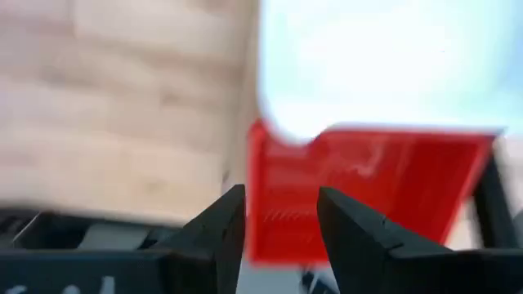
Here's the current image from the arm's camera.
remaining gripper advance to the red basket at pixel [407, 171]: 11.7 centimeters
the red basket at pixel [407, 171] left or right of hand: right
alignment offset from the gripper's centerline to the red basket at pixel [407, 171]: right: 12.1 centimeters / down: 4.6 centimeters
